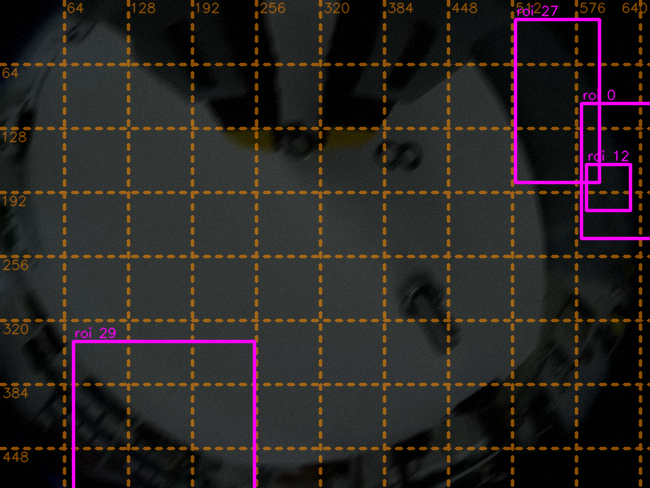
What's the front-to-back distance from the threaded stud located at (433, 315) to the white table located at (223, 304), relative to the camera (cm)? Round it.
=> 5
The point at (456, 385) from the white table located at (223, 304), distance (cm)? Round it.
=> 37
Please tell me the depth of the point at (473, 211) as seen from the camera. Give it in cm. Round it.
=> 14
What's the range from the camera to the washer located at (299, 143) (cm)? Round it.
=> 11
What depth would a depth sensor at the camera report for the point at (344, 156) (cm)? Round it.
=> 14
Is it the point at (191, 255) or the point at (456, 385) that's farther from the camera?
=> point at (456, 385)
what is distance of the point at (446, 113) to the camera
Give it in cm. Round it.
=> 12
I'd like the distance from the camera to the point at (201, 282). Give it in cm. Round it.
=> 18
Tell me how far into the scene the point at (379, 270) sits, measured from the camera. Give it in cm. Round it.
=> 16
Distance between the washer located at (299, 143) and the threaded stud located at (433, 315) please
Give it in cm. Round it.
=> 14
